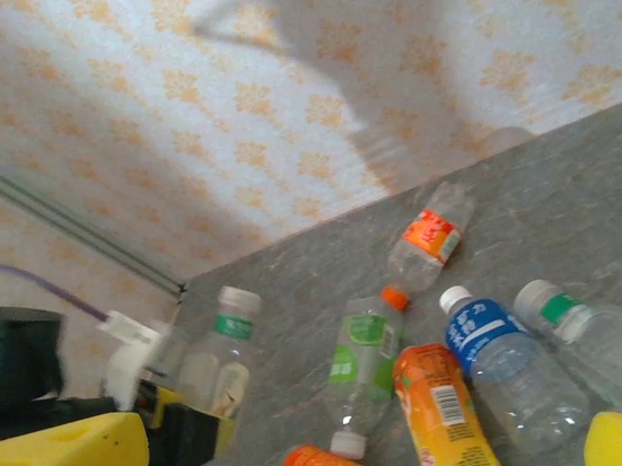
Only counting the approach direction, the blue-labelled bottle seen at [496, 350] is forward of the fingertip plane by 8.6 in.
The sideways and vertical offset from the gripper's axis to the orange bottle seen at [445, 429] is 2.5 in right and 7.5 in down.
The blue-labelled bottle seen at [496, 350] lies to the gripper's right.
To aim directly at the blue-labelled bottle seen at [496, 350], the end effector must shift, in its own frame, down.
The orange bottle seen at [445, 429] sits 13.5 in from the camera.
